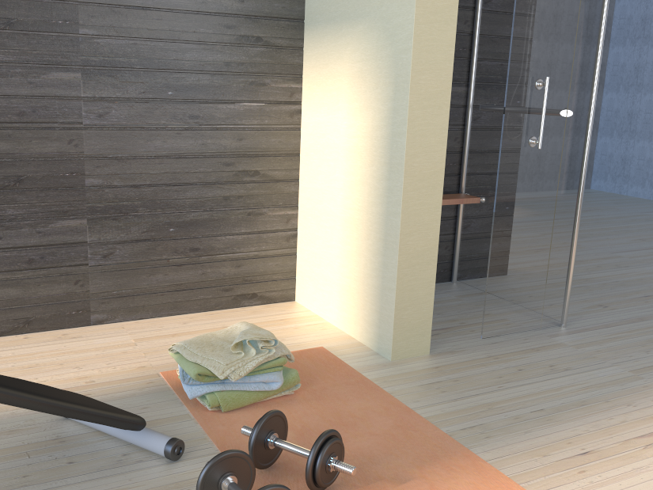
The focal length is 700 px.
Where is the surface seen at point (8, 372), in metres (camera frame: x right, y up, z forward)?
(-1.21, -0.48, 2.62)

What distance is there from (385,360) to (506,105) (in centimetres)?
117

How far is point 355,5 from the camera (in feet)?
9.66

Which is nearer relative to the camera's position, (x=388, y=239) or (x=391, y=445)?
(x=391, y=445)

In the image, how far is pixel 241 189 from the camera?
337 centimetres

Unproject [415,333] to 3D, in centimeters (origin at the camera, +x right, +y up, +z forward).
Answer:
(37, -37, 294)

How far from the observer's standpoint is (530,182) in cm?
311

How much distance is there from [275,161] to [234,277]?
602 millimetres

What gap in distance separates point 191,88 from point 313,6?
2.23 ft

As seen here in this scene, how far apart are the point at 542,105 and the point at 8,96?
2194mm

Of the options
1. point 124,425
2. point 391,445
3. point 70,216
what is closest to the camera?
point 124,425

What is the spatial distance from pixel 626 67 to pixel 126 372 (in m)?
7.09

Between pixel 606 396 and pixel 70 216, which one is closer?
pixel 606 396

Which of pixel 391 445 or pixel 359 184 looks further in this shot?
pixel 359 184

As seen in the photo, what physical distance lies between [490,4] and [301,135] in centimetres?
125

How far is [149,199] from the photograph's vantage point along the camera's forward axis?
124 inches

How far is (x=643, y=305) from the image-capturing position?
12.7ft

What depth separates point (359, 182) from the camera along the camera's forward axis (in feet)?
9.89

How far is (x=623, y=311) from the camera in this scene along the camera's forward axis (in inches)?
147

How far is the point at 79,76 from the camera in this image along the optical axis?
2.90 m

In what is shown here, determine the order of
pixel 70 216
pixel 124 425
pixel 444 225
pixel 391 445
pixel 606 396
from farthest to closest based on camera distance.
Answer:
pixel 444 225 → pixel 70 216 → pixel 606 396 → pixel 391 445 → pixel 124 425

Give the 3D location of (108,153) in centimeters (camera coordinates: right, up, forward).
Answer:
(-95, 40, 303)

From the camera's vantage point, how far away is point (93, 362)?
9.00 feet
